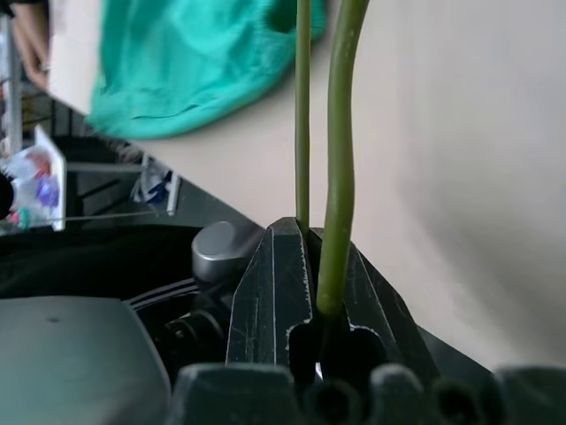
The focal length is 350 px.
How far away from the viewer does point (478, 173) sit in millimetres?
131

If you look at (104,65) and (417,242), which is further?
(104,65)

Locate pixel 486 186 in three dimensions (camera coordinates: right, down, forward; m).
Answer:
(0.077, -0.009, 0.130)

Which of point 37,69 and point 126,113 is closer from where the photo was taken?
point 126,113

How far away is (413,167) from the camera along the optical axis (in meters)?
0.147

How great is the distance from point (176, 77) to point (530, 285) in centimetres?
24.7

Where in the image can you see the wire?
[339, 133]

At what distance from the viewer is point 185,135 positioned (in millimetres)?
272

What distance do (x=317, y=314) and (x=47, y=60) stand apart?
2.357 feet

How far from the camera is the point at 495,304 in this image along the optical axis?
0.130 m

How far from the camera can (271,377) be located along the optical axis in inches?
1.87

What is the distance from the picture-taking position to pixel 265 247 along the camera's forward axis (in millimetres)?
75

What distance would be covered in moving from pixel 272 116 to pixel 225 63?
0.045 metres

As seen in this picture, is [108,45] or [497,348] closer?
[497,348]

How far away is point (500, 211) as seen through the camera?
12.8cm

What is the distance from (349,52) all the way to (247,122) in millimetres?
163

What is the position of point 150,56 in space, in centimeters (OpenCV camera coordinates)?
(-10.6, -12.9, 28.8)

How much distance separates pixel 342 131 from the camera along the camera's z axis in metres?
0.057
